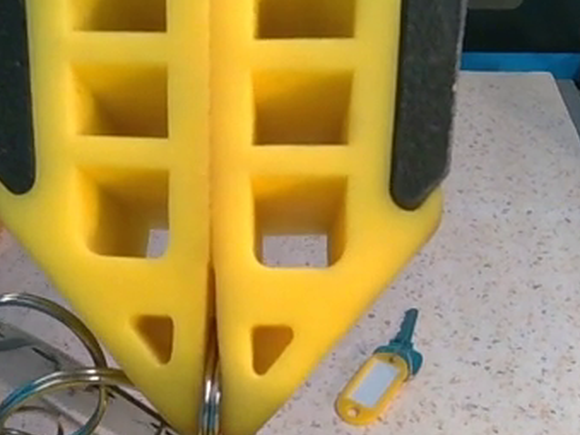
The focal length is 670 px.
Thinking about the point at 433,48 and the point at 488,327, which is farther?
the point at 488,327

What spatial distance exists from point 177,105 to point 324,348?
31 millimetres

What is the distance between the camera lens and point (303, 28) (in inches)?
3.14

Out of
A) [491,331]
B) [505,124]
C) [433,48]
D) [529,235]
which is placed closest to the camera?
[433,48]

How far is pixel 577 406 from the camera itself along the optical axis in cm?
32.9

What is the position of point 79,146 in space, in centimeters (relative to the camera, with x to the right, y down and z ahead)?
(-2.3, -0.8, 7.0)

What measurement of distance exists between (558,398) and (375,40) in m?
0.31

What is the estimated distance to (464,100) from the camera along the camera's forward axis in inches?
23.46

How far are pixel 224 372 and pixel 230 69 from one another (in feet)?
0.11

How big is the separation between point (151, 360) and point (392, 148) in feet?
0.12

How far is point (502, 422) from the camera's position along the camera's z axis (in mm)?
322

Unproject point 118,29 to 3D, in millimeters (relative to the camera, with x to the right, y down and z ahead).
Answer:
(-20, -22, 78)

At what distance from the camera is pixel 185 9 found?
2.67 inches

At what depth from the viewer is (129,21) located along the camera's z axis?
7.8 cm

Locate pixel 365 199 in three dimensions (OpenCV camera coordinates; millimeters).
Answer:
(8, -2, 71)

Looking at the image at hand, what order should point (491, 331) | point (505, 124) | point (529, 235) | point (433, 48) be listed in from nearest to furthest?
point (433, 48) < point (491, 331) < point (529, 235) < point (505, 124)

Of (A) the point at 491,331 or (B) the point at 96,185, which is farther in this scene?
(A) the point at 491,331

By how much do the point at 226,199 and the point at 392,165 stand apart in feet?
0.06

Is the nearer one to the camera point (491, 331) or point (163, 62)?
point (163, 62)

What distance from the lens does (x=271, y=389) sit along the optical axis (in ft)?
0.25

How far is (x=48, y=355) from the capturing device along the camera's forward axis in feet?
1.16

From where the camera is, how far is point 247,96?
70mm

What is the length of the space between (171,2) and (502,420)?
303mm
